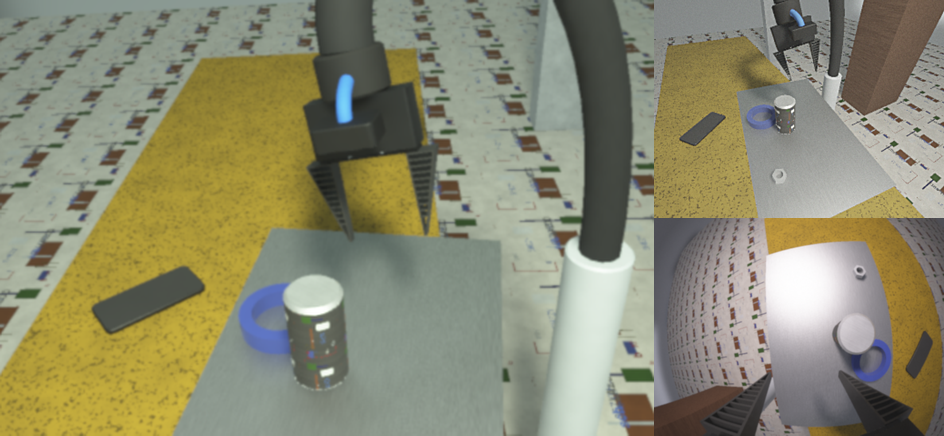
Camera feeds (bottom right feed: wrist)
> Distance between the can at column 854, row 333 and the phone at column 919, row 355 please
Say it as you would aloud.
thirty centimetres
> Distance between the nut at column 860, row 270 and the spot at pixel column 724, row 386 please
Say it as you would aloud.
one hundred eighty-six centimetres
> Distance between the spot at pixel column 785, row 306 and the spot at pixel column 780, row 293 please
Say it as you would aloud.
four centimetres
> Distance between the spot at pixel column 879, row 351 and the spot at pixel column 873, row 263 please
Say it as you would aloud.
twenty-six centimetres
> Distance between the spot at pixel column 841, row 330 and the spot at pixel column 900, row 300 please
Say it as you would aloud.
twenty-six centimetres
